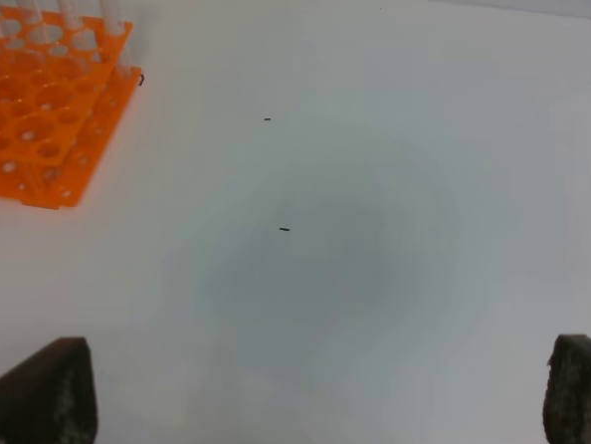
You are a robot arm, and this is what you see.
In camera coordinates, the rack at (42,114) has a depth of 449 mm.
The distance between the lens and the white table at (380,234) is 463 mm.
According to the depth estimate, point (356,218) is 472 mm from the camera.
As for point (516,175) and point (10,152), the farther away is point (516,175).
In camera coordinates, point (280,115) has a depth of 546 mm.
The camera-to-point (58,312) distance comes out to 409 mm.
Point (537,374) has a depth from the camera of 394 mm.
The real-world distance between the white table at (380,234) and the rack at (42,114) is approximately 265 mm.
